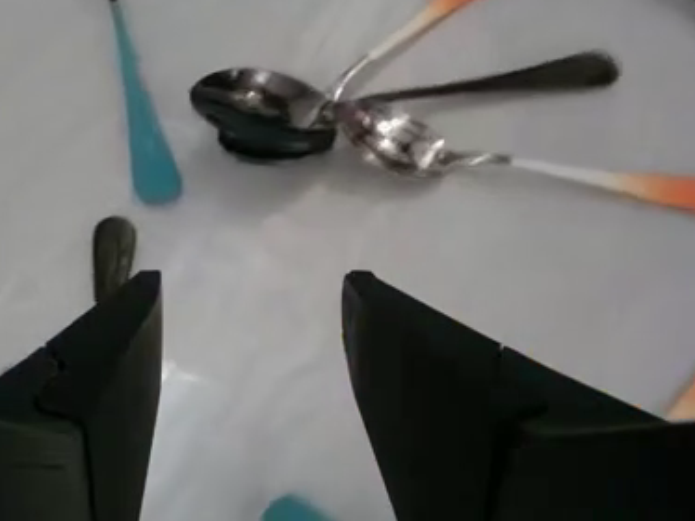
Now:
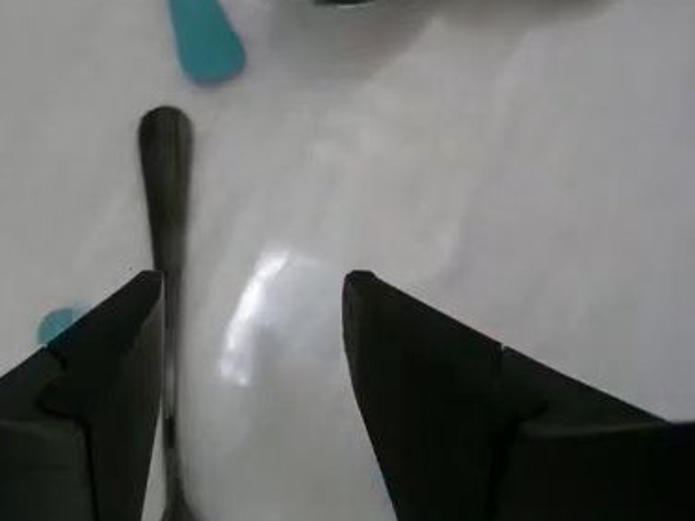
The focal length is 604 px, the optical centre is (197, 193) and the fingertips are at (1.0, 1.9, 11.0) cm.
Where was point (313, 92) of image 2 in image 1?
[227, 223]
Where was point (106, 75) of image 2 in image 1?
[72, 186]
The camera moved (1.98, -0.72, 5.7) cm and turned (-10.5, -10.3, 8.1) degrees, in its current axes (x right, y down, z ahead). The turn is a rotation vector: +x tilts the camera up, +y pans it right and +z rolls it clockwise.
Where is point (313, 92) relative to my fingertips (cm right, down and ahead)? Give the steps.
Match in image 1: (227, 223)
Lens distortion: small
With the camera's turn undone = (227, 223) rotated by (10.5, 10.3, -8.1) degrees = (335, 99)
Parallax in x = 335 - 313 = 22 px
Pixels from centre = 335 - 197 = 138 px
Depth = (focal length × move right - pixels from centre × move ahead) / parallax = (604 × 1.98 - 138 × 5.7) / 22 = (1195.92 - 786.6) / 22 = 409.32 / 22 = 18.6 cm
Right of the camera = (x - centre x) × depth / focal length = (313 - 197) × 18.6 / 604 = 3.6 cm
Down from the camera = (y - centre y) × depth / focal length = (92 - 193) × 18.6 / 604 = -3.1 cm
Offset = (right, down, depth) - fingertips = (3.6, -3.1, 18.6) - (1.0, 1.9, 11.0) = (2.6, -5.0, 7.6) cm
Between the fingers? no
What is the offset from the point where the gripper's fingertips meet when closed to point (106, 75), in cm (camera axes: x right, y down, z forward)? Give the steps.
Match in image 1: (72, 186)
Lens distortion: small
With the camera's turn undone = (72, 186) rotated by (10.5, 10.3, -8.1) degrees = (174, 85)
Parallax in x = 174 - 106 = 68 px
Pixels from centre = 174 - 197 = -23 px
Depth = (focal length × move right - pixels from centre × move ahead) / parallax = (604 × 1.98 - (-23) × 5.7) / 68 = (1195.92 - (-131.1)) / 68 = 1327.02 / 68 = 19.5 cm
Right of the camera = (x - centre x) × depth / focal length = (106 - 197) × 19.5 / 604 = -2.9 cm
Down from the camera = (y - centre y) × depth / focal length = (75 - 193) × 19.5 / 604 = -3.8 cm
Offset = (right, down, depth) - fingertips = (-2.9, -3.8, 19.5) - (1.0, 1.9, 11.0) = (-3.9, -5.7, 8.5) cm
Between the fingers? no
